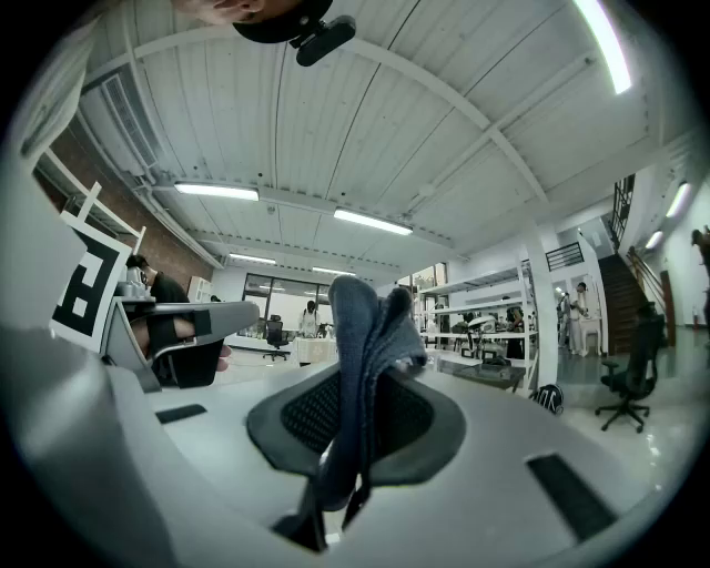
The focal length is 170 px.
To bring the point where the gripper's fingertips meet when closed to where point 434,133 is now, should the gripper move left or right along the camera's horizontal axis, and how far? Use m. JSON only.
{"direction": "right", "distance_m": 0.733}

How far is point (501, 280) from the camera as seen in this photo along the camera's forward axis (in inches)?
87.49

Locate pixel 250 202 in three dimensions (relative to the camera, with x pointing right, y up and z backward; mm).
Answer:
(-1817, 1281, -2332)

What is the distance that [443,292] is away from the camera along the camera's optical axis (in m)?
3.230

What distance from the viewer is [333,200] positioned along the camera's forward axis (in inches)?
92.54

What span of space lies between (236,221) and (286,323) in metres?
3.319

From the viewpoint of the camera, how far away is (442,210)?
7.783 ft

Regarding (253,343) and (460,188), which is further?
(253,343)

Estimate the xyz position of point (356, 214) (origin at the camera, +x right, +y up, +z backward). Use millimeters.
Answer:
(-44, 849, -2092)

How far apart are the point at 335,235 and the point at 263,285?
3.232 m

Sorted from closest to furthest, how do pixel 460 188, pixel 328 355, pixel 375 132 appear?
pixel 375 132, pixel 460 188, pixel 328 355

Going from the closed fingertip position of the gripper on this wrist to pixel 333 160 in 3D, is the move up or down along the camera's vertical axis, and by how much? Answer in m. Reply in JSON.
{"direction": "up", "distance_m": 1.434}

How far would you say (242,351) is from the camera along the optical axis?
4.314m

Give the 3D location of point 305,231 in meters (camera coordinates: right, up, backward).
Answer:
(-1.113, 0.994, -3.259)

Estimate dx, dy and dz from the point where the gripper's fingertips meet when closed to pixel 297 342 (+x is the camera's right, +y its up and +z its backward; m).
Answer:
(-1.136, -1.095, -2.758)

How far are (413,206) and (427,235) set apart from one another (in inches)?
31.15

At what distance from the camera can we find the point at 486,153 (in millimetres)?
1298

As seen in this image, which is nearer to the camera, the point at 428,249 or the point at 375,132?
the point at 375,132

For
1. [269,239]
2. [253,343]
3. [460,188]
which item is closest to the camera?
[460,188]

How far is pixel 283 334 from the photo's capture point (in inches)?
189.14

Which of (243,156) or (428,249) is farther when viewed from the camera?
(428,249)

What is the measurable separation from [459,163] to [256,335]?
6410 millimetres

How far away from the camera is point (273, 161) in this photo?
164.0 centimetres

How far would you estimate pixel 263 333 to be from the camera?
194.01 inches

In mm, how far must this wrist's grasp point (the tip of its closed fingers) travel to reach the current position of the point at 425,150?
2084

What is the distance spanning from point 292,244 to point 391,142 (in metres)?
3.168

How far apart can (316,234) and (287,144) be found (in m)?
2.013
